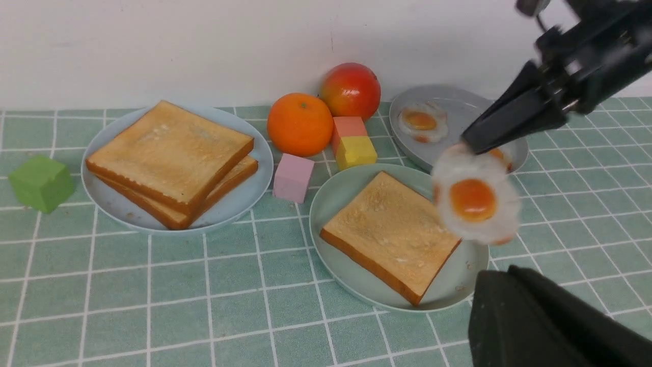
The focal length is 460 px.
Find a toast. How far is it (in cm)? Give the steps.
Position in the image: (385, 230)
Edge pixels: (351, 201), (441, 267)
Span in pixels = sqrt((441 - 351)^2 + (267 - 201)^2) = 112 px
True span ≈ 10.8 cm
Depth = focal length * true span / span in pixels = 460 * 10.8 / 112 = 44.4 cm
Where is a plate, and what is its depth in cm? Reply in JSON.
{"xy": [451, 288], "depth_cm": 46.6}
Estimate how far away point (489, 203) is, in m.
0.36
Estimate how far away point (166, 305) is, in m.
0.41
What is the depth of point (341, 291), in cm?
44.3
